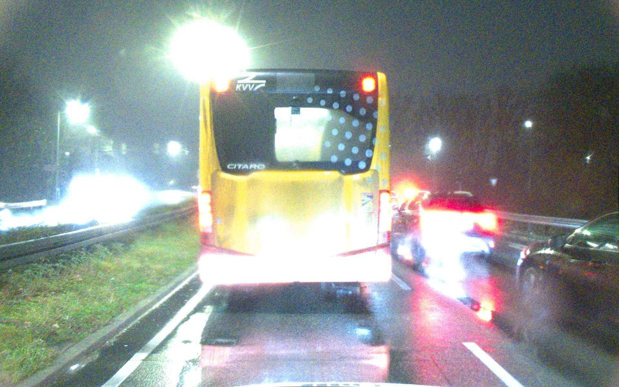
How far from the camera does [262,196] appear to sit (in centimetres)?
649

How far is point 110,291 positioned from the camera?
285 inches

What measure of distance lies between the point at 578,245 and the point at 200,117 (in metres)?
4.61

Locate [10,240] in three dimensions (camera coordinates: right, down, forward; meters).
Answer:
(-3.97, 0.63, 6.80)

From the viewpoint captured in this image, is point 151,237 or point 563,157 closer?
point 151,237

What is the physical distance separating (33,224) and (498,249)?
881 cm

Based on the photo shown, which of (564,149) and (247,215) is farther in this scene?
(564,149)

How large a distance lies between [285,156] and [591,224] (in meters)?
3.57

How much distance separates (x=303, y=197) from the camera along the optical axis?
6511mm

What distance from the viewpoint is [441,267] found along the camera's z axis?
10360 mm

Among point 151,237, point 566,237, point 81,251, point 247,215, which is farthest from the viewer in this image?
point 151,237

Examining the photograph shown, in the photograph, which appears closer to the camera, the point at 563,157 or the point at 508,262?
the point at 508,262

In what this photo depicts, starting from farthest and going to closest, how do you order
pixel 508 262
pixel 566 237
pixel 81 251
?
pixel 508 262 > pixel 81 251 > pixel 566 237

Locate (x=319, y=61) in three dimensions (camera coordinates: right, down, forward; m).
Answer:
(0.06, -1.51, 6.42)

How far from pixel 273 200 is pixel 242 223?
474 mm

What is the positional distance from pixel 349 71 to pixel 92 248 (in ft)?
19.9

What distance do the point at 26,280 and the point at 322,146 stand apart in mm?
4163

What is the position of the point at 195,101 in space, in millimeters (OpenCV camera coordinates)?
(-1459, -1043, 6383)

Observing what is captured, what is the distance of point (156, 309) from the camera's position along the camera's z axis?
267 inches

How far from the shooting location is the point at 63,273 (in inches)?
297

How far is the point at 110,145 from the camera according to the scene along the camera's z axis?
60.1 meters

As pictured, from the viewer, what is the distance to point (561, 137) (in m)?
41.2

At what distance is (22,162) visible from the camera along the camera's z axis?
144ft
